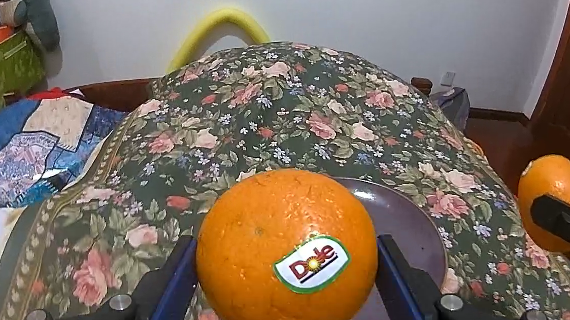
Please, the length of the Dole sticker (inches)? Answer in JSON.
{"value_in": 0.8}
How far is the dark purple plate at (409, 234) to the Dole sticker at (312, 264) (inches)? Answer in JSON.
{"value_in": 10.2}
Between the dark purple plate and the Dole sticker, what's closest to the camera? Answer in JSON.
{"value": "Dole sticker"}
